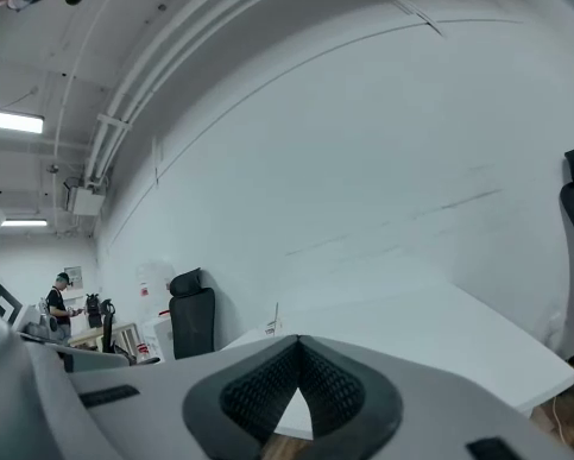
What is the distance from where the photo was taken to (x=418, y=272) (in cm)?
60.9

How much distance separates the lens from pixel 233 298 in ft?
3.510

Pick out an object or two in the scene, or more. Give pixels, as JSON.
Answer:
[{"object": "person", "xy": [58, 302]}, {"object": "spoon", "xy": [275, 319]}]

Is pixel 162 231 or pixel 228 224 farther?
pixel 162 231

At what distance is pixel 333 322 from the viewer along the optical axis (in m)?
0.599

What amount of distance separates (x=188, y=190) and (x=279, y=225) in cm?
91.4

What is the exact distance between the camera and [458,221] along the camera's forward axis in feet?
1.793

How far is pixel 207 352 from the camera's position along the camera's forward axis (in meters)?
0.914

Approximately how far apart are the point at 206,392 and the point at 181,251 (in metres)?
1.581

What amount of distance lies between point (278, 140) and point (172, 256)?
1275mm

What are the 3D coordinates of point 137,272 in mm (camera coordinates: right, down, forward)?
(-1273, 326, 1268)

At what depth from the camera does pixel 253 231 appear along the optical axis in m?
1.014

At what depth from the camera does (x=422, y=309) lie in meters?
0.440

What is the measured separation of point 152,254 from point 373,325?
2061mm

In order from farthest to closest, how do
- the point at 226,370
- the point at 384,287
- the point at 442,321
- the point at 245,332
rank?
the point at 245,332 → the point at 384,287 → the point at 442,321 → the point at 226,370

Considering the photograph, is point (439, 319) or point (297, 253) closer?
point (439, 319)

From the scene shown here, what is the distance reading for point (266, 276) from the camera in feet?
3.137

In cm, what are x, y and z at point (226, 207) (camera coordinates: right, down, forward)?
(-38.6, -14.7, 113.3)
